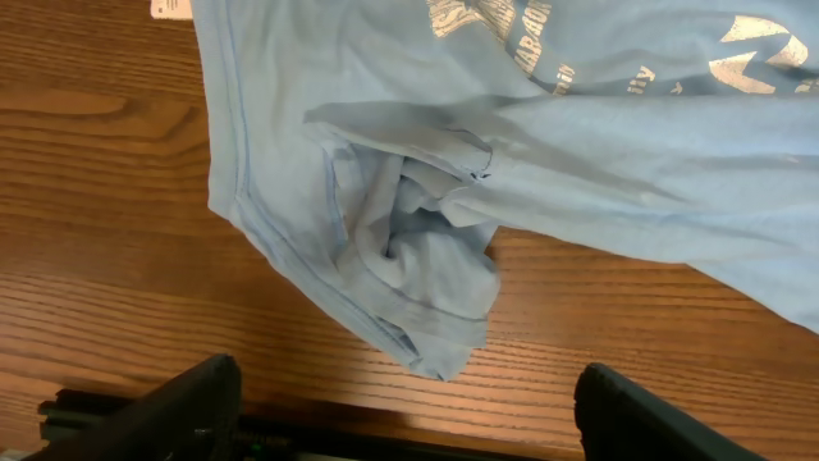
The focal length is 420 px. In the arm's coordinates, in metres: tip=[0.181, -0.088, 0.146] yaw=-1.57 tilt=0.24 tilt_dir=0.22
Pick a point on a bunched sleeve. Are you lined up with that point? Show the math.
Bunched sleeve: pixel (416, 261)
Where the gripper would land: (422, 246)
Offset right in the picture ≈ -0.003 m
Offset up in the picture ≈ -0.006 m
Picture right, in the arm's axes = (cos(yaw), sin(yaw)) = (cos(-1.57), sin(-1.57)) = (0.001, -1.000)
Picture up, in the arm's axes = (-sin(yaw), cos(yaw)) = (1.000, 0.001)
Move = offset right × picture right + offset up × picture up = -0.003 × (0.001, -1.000) + (-0.006) × (1.000, 0.001) = (-0.006, 0.003) m
Target = tip + move = (0.181, -0.088) + (-0.006, 0.003) = (0.175, -0.085) m
Length of the move = √((-0.006)² + 0.003²) = 0.007 m
Lined up (within 0.02 m)? 0.007 < 0.02, so yes
